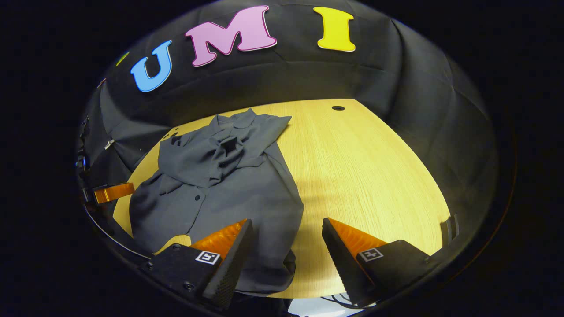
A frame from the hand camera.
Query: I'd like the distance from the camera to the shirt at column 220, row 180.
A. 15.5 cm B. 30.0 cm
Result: B
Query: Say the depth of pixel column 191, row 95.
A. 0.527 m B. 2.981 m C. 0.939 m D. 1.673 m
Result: A
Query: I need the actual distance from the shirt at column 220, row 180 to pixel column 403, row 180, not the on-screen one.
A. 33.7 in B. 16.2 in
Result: B
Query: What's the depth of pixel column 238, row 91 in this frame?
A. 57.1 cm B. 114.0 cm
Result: A
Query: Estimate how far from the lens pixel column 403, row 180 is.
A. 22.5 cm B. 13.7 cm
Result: A
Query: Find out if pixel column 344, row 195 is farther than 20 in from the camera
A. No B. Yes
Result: A
